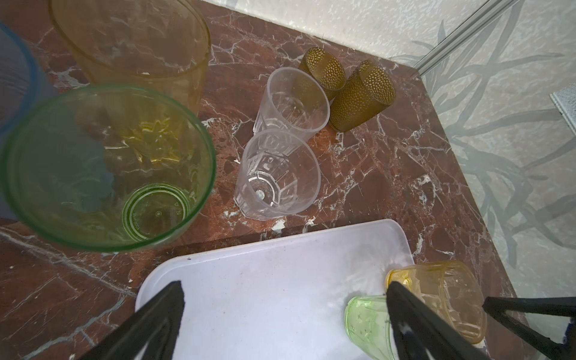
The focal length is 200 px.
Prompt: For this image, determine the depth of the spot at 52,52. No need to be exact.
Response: 9 inches.

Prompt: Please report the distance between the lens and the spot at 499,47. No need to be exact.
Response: 20 inches.

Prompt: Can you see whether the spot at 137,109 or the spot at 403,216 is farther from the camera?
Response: The spot at 403,216.

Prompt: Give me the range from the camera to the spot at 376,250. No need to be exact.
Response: 13 inches.

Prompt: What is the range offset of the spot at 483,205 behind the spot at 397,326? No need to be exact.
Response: 18 inches.

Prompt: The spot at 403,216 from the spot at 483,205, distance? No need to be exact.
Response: 14 inches.

